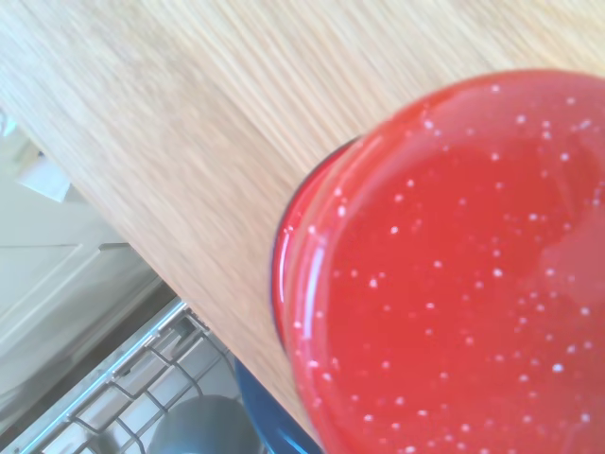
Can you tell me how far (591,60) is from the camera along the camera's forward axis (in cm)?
16.9

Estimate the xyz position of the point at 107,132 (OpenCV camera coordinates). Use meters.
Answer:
(-0.059, -0.028, 0.166)

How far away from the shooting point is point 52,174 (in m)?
0.212

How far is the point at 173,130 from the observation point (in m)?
0.167

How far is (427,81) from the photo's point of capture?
169 millimetres

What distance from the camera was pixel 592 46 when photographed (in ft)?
0.556

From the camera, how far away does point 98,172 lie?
0.545ft

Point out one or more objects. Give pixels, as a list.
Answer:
- mug [453, 274]

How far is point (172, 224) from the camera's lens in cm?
16.7

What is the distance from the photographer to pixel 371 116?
16.8cm
